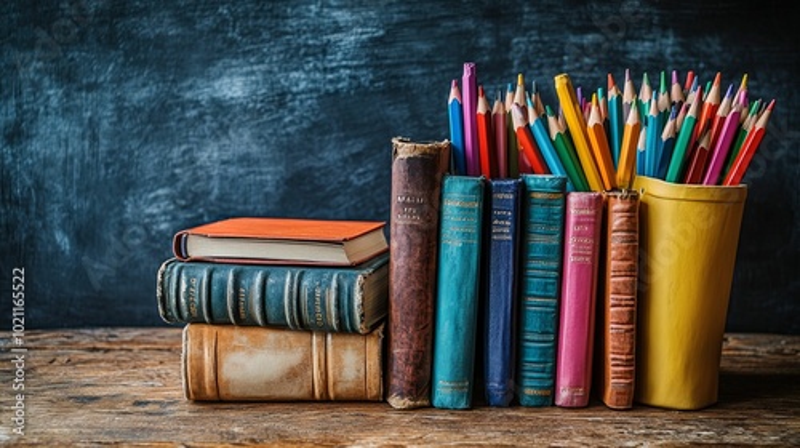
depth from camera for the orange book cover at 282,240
115.1 cm
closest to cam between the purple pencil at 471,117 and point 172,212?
the purple pencil at 471,117
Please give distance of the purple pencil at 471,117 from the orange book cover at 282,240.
19.0 cm
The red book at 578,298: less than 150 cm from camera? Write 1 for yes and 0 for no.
1
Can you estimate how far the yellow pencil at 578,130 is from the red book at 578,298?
14.3 cm
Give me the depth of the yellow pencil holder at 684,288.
112.7 cm
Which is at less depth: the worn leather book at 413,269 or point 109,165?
the worn leather book at 413,269
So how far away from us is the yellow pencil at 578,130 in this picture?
116.0 cm
